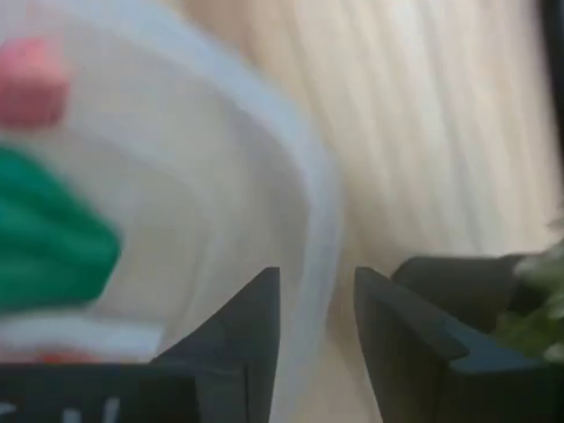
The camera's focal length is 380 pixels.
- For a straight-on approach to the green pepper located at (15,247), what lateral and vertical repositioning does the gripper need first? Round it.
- 9 cm to the left; 1 cm up
